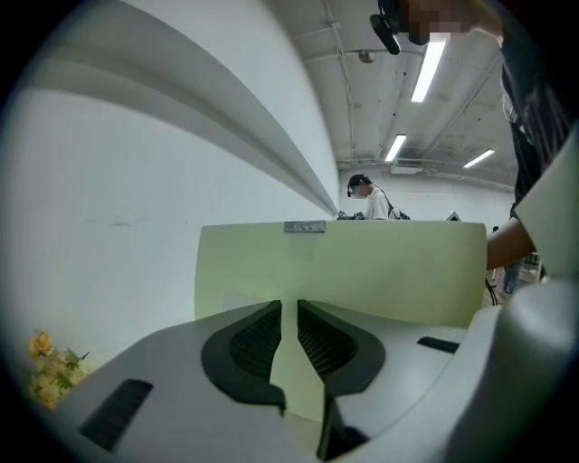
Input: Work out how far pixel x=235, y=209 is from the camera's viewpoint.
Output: 53.5 cm
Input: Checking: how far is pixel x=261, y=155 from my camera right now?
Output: 68.2 cm
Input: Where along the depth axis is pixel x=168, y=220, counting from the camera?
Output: 29.9 cm
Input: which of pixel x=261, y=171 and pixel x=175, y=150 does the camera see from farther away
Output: pixel x=261, y=171
